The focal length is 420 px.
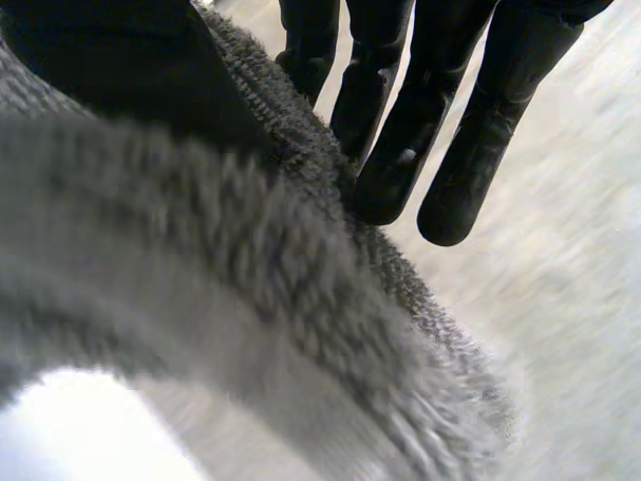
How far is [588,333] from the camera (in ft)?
1.875

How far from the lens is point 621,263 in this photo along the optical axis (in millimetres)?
581

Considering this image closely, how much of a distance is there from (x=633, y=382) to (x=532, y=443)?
153mm

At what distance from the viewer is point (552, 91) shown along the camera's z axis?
0.652 metres

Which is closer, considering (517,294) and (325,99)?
(517,294)

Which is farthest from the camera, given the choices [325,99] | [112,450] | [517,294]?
[325,99]

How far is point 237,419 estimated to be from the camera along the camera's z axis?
63.7 cm

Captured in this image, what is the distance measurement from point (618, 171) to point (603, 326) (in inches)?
8.92

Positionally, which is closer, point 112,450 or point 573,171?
point 112,450

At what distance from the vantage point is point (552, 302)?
1.936 feet

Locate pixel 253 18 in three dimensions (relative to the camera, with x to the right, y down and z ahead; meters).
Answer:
(-0.143, -0.476, 0.879)

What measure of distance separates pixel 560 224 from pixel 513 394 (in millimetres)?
254

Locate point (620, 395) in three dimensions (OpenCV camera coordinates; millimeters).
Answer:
(392, 203, 545)

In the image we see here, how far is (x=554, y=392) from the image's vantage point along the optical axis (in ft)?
1.846

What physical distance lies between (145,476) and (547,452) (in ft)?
1.687

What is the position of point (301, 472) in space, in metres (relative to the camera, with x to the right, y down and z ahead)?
(-0.027, 0.330, 0.595)

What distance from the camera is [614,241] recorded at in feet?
1.933

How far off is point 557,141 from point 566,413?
0.394 metres

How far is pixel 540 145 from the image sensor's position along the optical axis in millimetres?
641

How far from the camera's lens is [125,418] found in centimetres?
58.0

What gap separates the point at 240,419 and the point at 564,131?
66.5 cm

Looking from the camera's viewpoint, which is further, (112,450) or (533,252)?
(533,252)

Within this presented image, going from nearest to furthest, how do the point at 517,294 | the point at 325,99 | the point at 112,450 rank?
the point at 112,450
the point at 517,294
the point at 325,99
